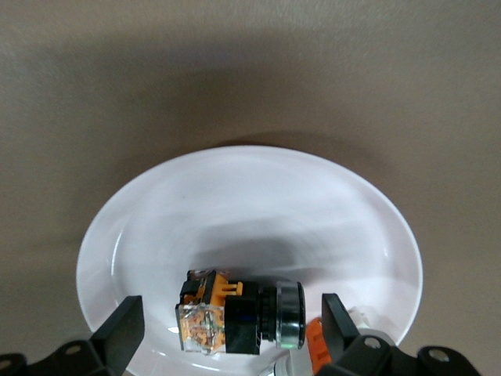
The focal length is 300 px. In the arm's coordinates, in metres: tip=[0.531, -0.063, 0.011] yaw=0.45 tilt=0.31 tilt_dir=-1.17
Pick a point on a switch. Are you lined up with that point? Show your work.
Switch: at (228, 313)
Where the gripper would land: (232, 299)
Error right in the picture ≈ -0.001 m
Error up in the picture ≈ -0.003 m
Picture right, in the arm's axes = (cos(yaw), sin(yaw)) = (cos(0.45), sin(0.45)) = (0.900, 0.435)
Picture up, in the arm's axes = (-sin(yaw), cos(yaw)) = (-0.435, 0.900)
Move = error right × picture right + error up × picture up = -0.001 × (0.900, 0.435) + (-0.003) × (-0.435, 0.900) = (0.000, -0.003) m
Goal = tip + move = (0.531, -0.063) + (0.000, -0.003) = (0.531, -0.066) m
Distance to move = √(0.000² + (-0.003)²) = 0.003 m
Lined up (within 0.02 m)? 0.003 < 0.02, so yes
